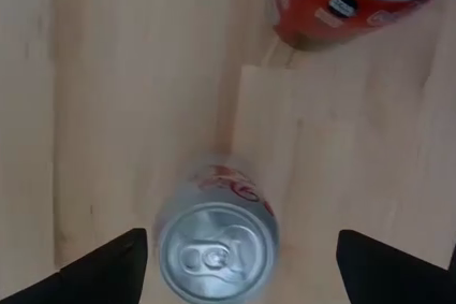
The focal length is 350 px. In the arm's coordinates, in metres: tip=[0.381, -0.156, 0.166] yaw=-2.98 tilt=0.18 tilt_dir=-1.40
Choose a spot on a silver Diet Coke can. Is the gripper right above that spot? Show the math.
Silver Diet Coke can: pixel (219, 245)
Where the gripper would land: (236, 212)
Error right in the picture ≈ -0.008 m
Error up in the picture ≈ -0.015 m
Picture right, in the arm's axes = (cos(yaw), sin(yaw)) = (cos(-2.98), sin(-2.98)) = (-0.987, -0.161)
Picture up, in the arm's axes = (-sin(yaw), cos(yaw)) = (0.161, -0.987)
Move = error right × picture right + error up × picture up = -0.008 × (-0.987, -0.161) + (-0.015) × (0.161, -0.987) = (0.005, 0.016) m
Goal = tip + move = (0.381, -0.156) + (0.005, 0.016) = (0.386, -0.140) m
Length of the move = √(0.005² + 0.016²) = 0.017 m
Lined up (within 0.02 m)? 0.017 < 0.02, so yes
